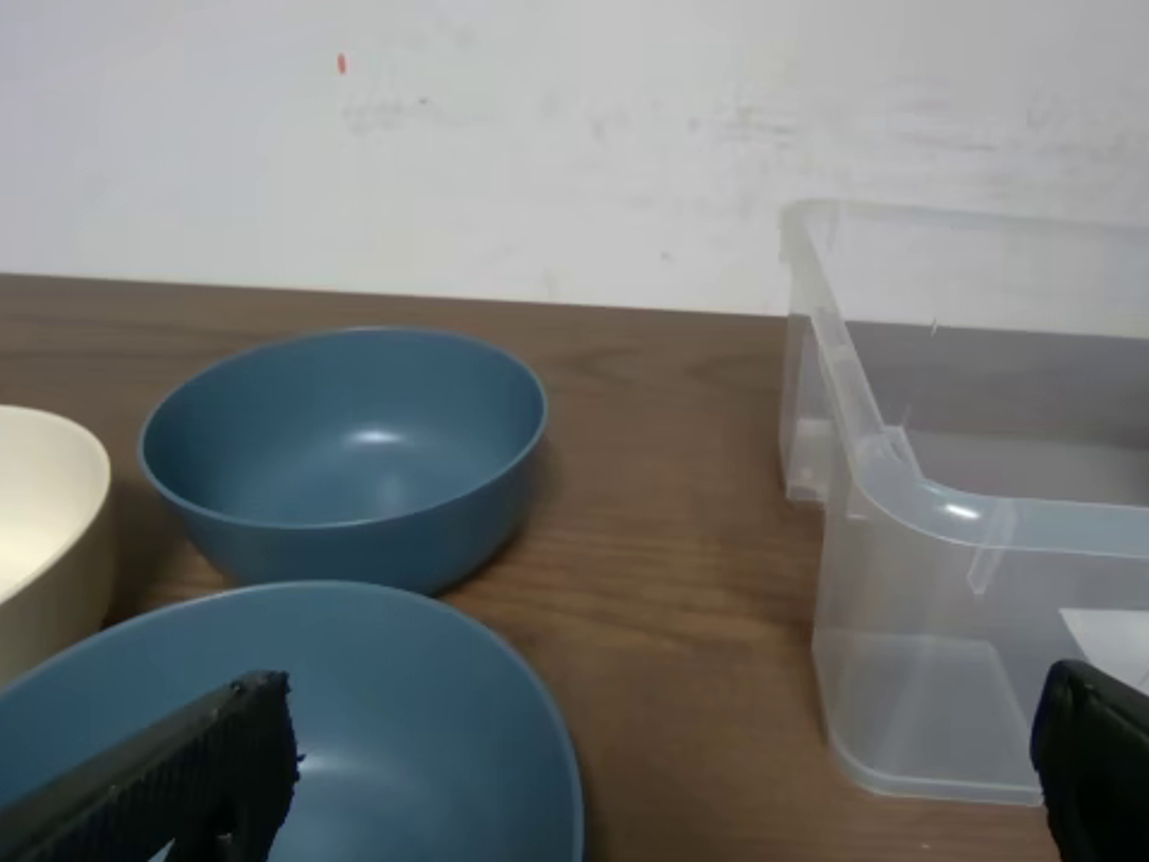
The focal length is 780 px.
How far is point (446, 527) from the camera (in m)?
0.302
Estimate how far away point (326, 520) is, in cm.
36.9
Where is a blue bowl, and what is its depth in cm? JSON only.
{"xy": [338, 451], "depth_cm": 40.1}
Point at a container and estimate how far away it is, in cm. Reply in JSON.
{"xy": [1008, 343], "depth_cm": 44.1}
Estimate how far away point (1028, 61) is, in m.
0.510
